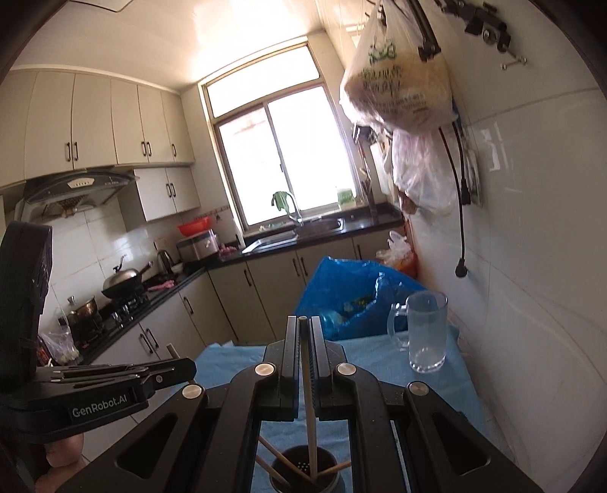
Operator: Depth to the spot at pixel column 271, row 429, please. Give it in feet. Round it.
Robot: 1ft
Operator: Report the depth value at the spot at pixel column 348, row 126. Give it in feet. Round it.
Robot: 5ft
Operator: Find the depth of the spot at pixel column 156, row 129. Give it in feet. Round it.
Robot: 5ft
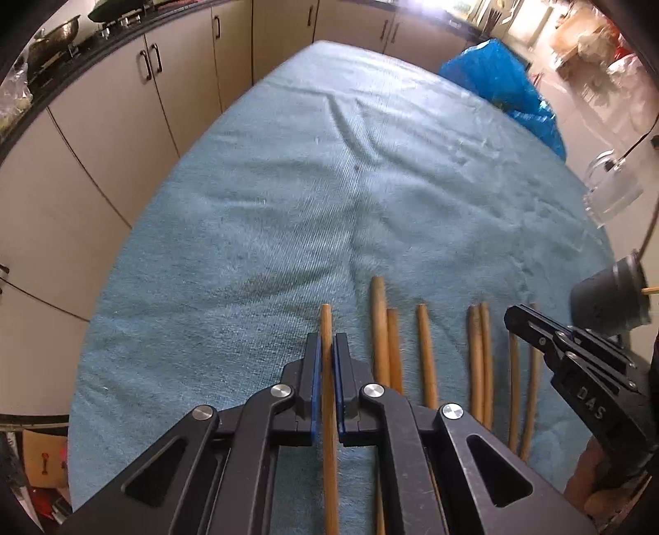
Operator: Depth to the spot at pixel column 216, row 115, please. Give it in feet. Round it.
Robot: 3ft
